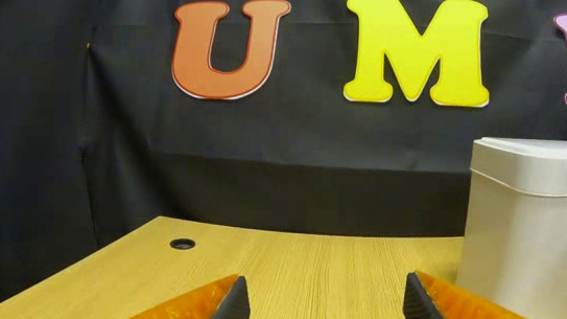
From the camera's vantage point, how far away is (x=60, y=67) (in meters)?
0.627

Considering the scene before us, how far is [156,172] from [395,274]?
1.858 feet

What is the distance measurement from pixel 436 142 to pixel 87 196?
0.850 meters

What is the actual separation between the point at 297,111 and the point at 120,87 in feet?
1.415

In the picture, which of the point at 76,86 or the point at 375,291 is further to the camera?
the point at 76,86

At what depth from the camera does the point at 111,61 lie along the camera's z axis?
0.713m

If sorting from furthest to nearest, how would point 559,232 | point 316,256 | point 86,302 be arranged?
point 316,256 → point 86,302 → point 559,232

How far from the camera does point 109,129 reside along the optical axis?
0.742 metres

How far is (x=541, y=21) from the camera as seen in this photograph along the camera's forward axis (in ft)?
1.855

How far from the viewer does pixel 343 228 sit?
0.710 metres

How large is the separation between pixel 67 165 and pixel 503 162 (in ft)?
2.780

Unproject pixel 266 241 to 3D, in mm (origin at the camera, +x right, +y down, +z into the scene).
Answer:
(-37, 186, 656)

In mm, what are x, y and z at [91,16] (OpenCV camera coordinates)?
(-512, -396, 680)

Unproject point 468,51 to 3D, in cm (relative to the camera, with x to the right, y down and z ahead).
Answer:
(41.0, -27.5, 63.1)

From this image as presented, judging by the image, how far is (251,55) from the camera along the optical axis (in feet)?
2.296

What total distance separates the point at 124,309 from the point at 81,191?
0.477m

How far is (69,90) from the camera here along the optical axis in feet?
2.191

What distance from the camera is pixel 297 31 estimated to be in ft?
2.257

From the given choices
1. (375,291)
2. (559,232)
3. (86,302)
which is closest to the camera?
(559,232)

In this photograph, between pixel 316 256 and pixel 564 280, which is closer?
pixel 564 280

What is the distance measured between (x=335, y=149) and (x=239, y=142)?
207 mm

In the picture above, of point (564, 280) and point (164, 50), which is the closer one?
point (564, 280)

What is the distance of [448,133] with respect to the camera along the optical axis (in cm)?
65.4
